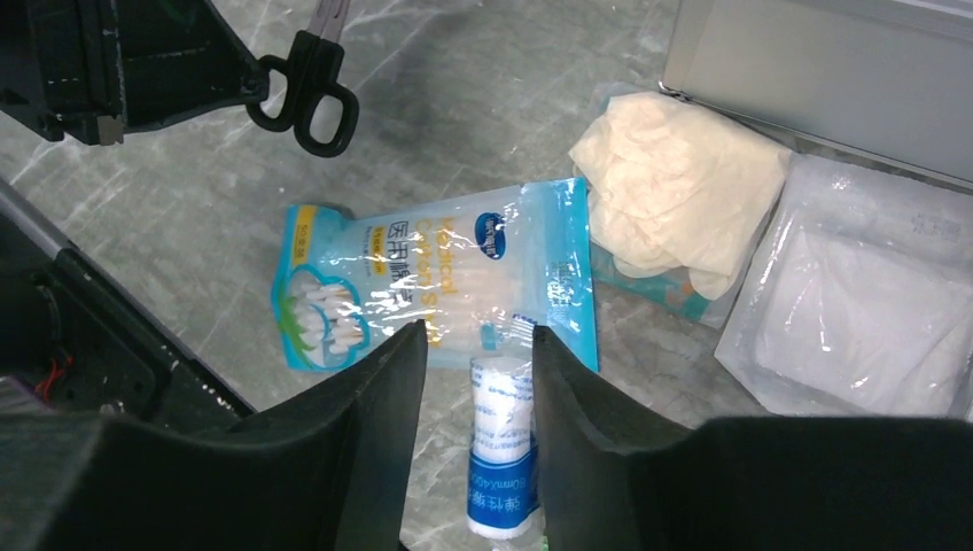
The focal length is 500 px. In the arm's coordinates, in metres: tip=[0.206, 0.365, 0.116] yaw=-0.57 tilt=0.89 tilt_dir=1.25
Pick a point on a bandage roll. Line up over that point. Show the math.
Bandage roll: pixel (503, 448)
Going straight down, the gripper lands at: (539, 308)
Gap right in the image: about -0.012 m
Gap up in the image: about -0.061 m
Image right, in the arm's axes = (cos(yaw), sin(yaw)) = (cos(-0.57), sin(-0.57)) = (0.842, -0.540)
Image up, in the arm's axes = (-sin(yaw), cos(yaw)) = (0.540, 0.842)
Move = gap right * image right + gap up * image up = -0.012 * (0.842, -0.540) + (-0.061) * (0.540, 0.842) = (-0.043, -0.045) m
Target = tip + move = (0.206, 0.365) + (-0.043, -0.045) = (0.163, 0.320) m
Length of the move = sqrt((-0.043)^2 + (-0.045)^2) = 0.062 m
Lined up to begin with (within 0.02 m)? 0.062 >= 0.02, so no
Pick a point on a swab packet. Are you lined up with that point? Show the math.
Swab packet: pixel (442, 270)
Going straight down, the gripper lands at: (539, 308)
Gap right in the image: about -0.047 m
Gap up in the image: about 0.018 m
Image right, in the arm's axes = (cos(yaw), sin(yaw)) = (cos(-0.57), sin(-0.57)) = (0.842, -0.540)
Image up, in the arm's axes = (-sin(yaw), cos(yaw)) = (0.540, 0.842)
Move = gap right * image right + gap up * image up = -0.047 * (0.842, -0.540) + 0.018 * (0.540, 0.842) = (-0.030, 0.041) m
Target = tip + move = (0.206, 0.365) + (-0.030, 0.041) = (0.176, 0.406) m
Length of the move = sqrt((-0.030)^2 + 0.041^2) = 0.051 m
Lined up (within 0.02 m)? 0.051 >= 0.02, so no
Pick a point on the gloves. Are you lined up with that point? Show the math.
Gloves: pixel (677, 172)
Going straight down, the gripper lands at: (539, 308)
Gap right in the image: about 0.062 m
Gap up in the image: about 0.061 m
Image right, in the arm's axes = (cos(yaw), sin(yaw)) = (cos(-0.57), sin(-0.57)) = (0.842, -0.540)
Image up, in the arm's axes = (-sin(yaw), cos(yaw)) = (0.540, 0.842)
Move = gap right * image right + gap up * image up = 0.062 * (0.842, -0.540) + 0.061 * (0.540, 0.842) = (0.085, 0.018) m
Target = tip + move = (0.206, 0.365) + (0.085, 0.018) = (0.291, 0.383) m
Length of the move = sqrt(0.085^2 + 0.018^2) = 0.087 m
Lined up (within 0.02 m)? 0.087 >= 0.02, so no
